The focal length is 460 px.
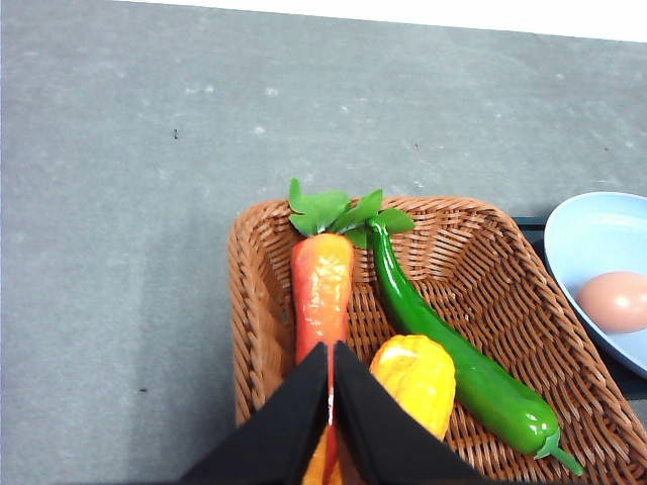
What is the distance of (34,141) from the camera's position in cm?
40.0

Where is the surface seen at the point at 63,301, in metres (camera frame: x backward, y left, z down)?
(-0.303, 0.179, 0.039)

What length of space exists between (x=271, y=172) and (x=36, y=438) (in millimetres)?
263

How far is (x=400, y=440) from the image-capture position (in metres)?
0.078

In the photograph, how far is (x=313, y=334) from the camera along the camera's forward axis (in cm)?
25.5

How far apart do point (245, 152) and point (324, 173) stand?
0.078 metres

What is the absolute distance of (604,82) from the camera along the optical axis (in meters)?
0.647

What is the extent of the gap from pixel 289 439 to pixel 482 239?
0.278 m

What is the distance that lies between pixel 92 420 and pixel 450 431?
0.204m

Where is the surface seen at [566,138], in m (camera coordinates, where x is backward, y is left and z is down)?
(-0.534, -0.266, -0.119)

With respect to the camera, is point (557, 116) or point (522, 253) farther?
point (557, 116)

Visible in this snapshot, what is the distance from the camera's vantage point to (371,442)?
77mm

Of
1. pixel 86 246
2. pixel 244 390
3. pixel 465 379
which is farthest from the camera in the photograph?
pixel 86 246

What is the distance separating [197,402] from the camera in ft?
0.896

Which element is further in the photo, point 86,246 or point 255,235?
point 86,246

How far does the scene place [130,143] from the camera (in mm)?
417

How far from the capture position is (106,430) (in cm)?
25.5

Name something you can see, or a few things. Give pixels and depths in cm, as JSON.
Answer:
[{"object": "orange corn cob", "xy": [416, 378], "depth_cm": 23.7}, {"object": "red-orange carrot", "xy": [320, 292], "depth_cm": 26.1}, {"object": "egg", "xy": [617, 301], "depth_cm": 33.0}, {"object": "long green vegetable", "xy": [459, 362], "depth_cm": 27.1}, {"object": "basket", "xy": [259, 314], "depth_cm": 24.3}]
